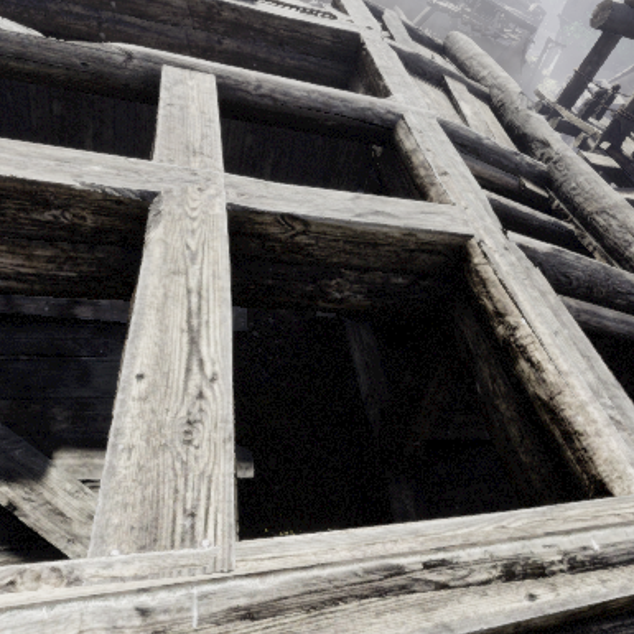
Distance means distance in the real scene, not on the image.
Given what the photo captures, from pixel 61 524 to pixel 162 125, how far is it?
10.8ft

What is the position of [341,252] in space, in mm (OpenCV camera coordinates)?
(192, -446, 3641)

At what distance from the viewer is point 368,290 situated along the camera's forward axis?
12.5ft

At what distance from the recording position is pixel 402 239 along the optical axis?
11.9 feet

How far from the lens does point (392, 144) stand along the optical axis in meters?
5.25

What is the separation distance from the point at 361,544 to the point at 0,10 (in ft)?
23.3

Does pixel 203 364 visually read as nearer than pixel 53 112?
Yes

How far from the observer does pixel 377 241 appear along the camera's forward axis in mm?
3616

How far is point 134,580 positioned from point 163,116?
3229 mm

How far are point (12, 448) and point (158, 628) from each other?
4127 millimetres

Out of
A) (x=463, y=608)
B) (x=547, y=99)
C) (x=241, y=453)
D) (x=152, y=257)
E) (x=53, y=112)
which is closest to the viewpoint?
(x=463, y=608)

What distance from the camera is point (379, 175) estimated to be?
5.63 metres

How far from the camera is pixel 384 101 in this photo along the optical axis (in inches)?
204

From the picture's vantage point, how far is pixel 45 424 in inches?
217

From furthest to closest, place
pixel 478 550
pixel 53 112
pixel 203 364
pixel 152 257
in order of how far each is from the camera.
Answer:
pixel 53 112, pixel 152 257, pixel 203 364, pixel 478 550

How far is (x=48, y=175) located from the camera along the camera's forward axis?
313cm

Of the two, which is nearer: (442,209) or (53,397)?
(442,209)

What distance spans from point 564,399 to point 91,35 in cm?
671

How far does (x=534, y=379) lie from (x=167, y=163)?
260cm

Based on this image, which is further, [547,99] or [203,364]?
[547,99]

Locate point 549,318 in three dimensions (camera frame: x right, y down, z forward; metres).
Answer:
(1.45, 0.01, 3.08)

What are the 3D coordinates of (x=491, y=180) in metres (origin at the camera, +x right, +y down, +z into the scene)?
(1.98, -1.54, 5.67)

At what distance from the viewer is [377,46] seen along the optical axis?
662 cm
